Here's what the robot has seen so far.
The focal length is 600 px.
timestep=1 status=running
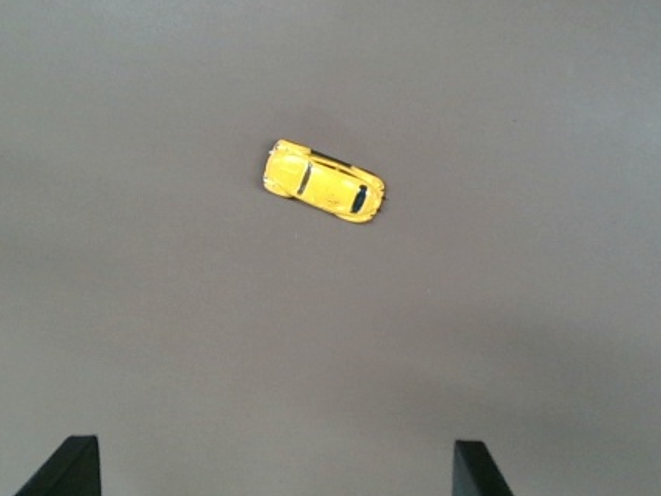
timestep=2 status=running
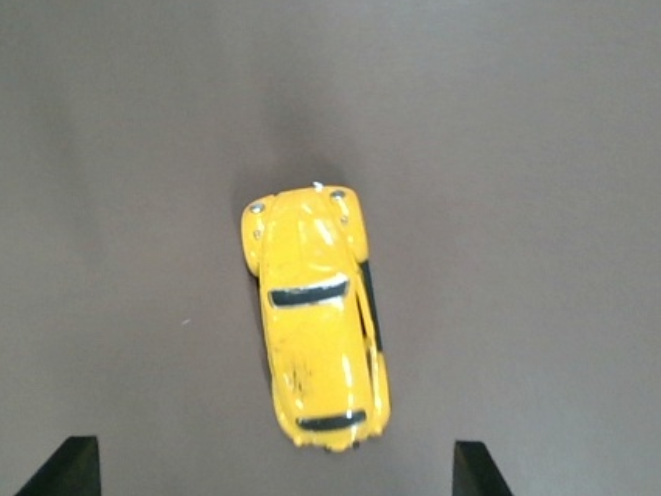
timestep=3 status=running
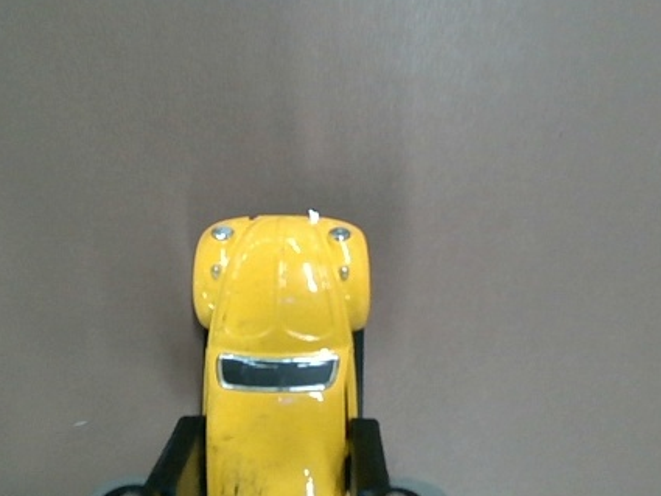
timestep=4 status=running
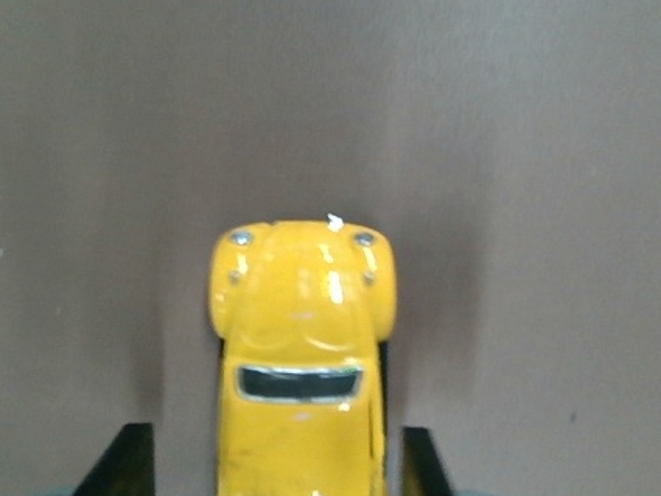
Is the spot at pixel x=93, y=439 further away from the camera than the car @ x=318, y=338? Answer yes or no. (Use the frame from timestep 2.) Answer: no
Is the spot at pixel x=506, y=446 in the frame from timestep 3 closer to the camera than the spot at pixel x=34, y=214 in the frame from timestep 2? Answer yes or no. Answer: yes
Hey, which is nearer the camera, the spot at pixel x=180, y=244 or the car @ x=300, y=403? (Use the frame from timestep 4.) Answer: car @ x=300, y=403
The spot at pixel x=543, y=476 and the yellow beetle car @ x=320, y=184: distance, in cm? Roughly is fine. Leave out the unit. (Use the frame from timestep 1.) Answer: 36
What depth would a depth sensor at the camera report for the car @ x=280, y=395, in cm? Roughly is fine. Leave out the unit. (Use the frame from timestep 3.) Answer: 15
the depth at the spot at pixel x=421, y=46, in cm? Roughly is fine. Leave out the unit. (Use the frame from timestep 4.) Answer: 17
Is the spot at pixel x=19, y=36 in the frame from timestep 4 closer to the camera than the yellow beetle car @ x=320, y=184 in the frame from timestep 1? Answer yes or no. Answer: yes
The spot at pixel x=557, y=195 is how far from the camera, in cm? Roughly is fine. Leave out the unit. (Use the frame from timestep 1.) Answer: 54
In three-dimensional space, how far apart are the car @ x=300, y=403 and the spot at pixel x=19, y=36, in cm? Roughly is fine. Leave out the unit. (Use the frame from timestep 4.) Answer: 13
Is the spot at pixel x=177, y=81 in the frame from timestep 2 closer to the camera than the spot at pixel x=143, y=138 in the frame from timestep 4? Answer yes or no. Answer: no
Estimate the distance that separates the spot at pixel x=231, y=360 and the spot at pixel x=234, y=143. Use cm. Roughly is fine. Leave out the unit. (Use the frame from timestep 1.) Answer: 21
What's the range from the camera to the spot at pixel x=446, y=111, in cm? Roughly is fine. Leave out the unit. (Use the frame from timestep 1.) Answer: 53
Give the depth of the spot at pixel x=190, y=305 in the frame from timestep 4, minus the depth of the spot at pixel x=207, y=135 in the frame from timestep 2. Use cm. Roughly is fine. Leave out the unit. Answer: -8
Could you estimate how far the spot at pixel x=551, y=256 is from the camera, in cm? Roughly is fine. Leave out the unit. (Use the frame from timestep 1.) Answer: 55
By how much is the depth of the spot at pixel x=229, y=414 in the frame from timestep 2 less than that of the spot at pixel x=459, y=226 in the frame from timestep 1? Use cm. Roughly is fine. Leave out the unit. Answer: 29
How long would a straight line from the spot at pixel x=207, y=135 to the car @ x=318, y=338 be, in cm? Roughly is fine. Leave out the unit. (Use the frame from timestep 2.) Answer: 10
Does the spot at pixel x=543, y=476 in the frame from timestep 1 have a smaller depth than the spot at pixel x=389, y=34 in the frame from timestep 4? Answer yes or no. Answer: no
